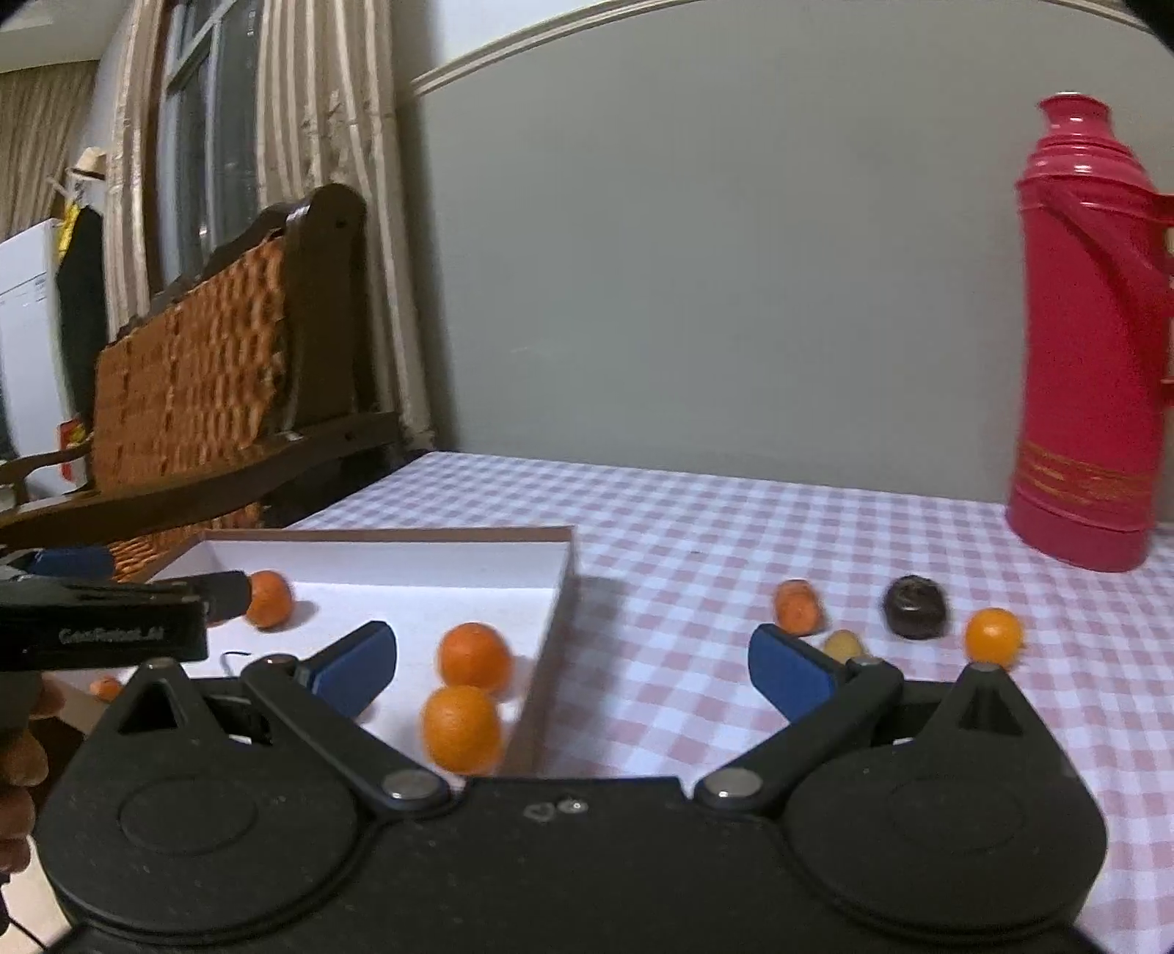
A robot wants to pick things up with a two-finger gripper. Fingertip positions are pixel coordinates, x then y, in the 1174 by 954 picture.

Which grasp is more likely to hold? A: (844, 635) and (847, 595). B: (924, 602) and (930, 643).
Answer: B

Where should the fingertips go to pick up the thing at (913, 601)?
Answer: [[872, 644], [952, 598]]

